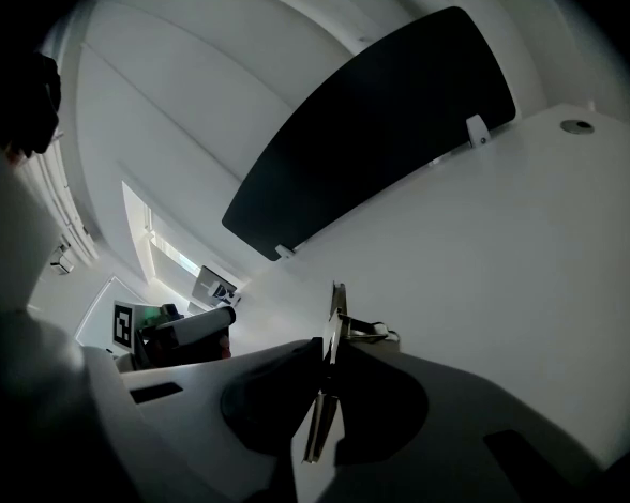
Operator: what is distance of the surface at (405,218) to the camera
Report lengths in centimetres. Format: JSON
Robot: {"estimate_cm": 25.1}
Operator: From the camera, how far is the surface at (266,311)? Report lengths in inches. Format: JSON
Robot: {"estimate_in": 17.5}
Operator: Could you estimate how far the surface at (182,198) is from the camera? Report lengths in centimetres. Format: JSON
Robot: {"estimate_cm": 64.0}
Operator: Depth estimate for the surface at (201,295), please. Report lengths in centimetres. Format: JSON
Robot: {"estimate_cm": 120.2}
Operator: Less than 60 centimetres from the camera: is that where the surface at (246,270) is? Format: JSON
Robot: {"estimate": false}
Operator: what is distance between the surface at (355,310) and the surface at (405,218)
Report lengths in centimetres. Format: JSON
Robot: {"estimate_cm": 17.6}
